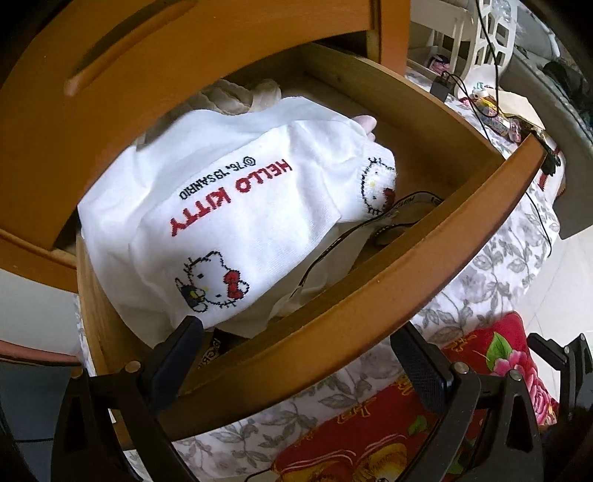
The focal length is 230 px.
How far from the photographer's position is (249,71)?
0.24 m

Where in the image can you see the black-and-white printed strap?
(335, 240)

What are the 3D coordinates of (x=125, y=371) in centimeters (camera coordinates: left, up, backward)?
(6.5, -4.5, -6.0)

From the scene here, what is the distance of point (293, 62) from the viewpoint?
25.5 cm

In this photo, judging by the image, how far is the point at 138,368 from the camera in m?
0.06

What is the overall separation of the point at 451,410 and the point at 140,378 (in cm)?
10.5

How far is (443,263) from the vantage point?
0.295 ft

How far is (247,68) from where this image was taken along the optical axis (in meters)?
0.24

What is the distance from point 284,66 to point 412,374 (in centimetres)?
38.9

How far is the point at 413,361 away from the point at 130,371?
0.12 m

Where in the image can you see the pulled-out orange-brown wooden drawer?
(371, 297)

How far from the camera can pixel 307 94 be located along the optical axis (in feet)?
0.84

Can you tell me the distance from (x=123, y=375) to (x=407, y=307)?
4.73 inches

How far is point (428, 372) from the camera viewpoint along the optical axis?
2.76 inches

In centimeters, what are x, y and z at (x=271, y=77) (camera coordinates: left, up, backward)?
(3.7, 26.6, -26.4)

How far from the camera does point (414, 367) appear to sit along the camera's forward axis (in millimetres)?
82
